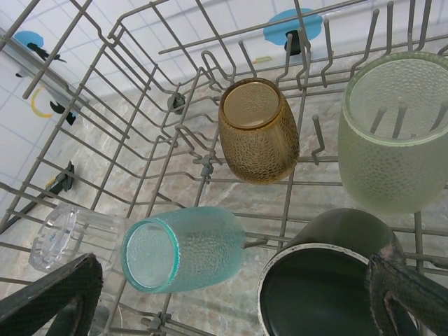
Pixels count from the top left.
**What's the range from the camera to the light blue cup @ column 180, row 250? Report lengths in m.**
0.194 m

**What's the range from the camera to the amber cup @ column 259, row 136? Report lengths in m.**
0.203 m

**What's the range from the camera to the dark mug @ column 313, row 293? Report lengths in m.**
0.147 m

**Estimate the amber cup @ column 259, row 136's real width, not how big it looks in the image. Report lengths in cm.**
6.3 cm

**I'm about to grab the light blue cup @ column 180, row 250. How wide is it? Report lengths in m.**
0.062 m

